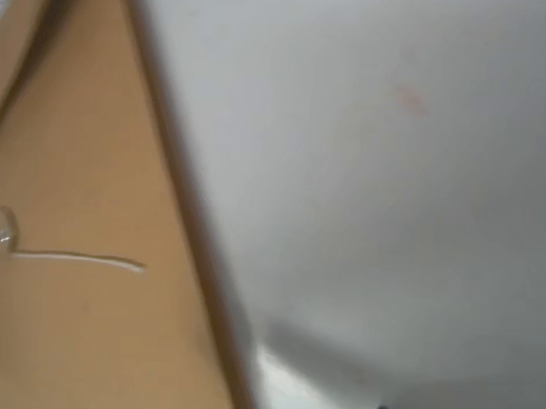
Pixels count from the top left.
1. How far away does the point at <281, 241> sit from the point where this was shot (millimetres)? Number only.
107
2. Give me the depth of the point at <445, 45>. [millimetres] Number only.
88
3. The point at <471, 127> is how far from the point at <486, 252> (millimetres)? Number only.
24
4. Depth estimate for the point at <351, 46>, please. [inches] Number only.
3.7
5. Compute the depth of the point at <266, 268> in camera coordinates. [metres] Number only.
0.109
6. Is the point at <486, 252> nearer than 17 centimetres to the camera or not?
Yes
